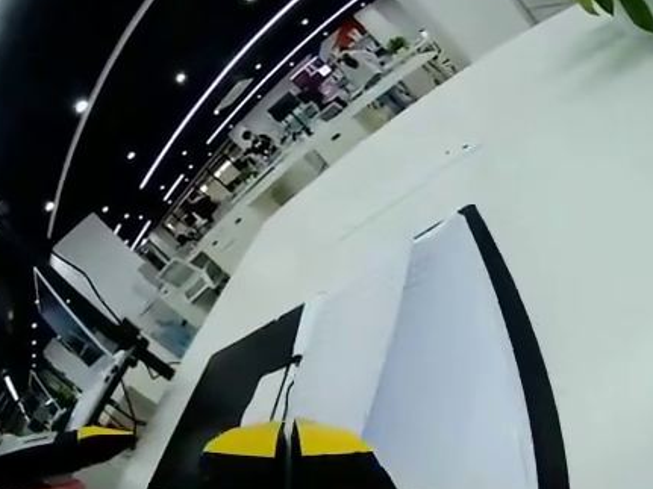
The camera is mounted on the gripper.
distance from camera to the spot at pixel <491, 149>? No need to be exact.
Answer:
The depth is 0.37 metres.
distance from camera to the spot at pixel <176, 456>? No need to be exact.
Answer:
The depth is 0.33 metres.
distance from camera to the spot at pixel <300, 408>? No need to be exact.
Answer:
The depth is 0.25 metres.
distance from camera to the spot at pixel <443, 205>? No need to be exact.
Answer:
The depth is 0.36 metres.
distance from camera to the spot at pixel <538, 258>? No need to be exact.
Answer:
The depth is 0.20 metres.
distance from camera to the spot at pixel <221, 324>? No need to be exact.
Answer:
The depth is 0.63 metres.
